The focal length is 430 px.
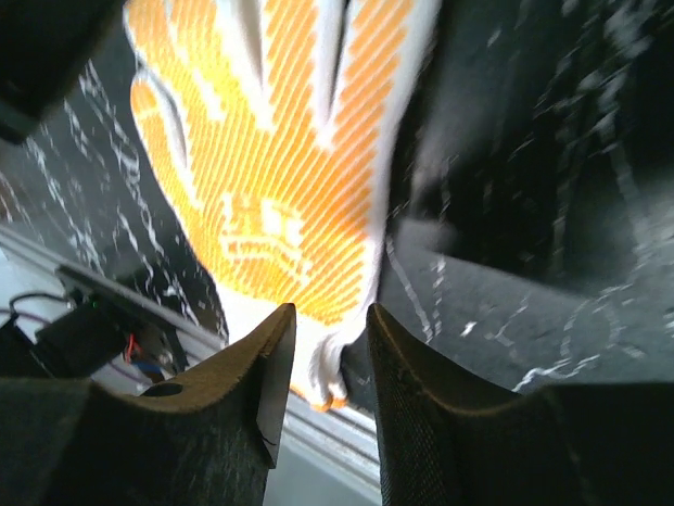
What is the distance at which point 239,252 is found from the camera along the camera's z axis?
8.01 inches

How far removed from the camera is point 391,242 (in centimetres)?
17.1

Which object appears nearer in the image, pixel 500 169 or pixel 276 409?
pixel 276 409

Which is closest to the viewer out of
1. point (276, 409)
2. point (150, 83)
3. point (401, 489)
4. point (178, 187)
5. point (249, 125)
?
point (401, 489)

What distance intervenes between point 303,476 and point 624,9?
365mm

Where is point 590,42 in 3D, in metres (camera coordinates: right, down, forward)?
(0.061, -0.051, 0.101)

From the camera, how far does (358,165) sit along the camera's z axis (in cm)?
14.1

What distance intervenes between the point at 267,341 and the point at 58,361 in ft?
1.142

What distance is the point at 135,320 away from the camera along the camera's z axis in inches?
15.11

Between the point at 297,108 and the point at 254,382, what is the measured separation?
0.096 metres

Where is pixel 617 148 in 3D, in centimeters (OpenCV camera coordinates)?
(7.3, -2.7, 10.9)

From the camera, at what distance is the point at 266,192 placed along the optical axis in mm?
179

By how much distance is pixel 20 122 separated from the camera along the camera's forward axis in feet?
0.401

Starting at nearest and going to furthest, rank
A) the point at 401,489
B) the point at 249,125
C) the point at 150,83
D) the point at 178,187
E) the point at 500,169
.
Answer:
the point at 401,489
the point at 500,169
the point at 249,125
the point at 150,83
the point at 178,187

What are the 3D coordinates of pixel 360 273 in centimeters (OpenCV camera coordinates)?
(1.0, 0.8, 17.2)

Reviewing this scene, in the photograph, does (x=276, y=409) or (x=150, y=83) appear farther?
(x=150, y=83)

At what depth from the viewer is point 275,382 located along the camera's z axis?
0.332 feet

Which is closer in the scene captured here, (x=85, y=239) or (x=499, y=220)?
(x=499, y=220)

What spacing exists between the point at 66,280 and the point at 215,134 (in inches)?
14.61

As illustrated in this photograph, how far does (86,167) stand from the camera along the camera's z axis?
30.4 cm

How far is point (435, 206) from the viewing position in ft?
0.493

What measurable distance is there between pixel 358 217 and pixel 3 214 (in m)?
0.538
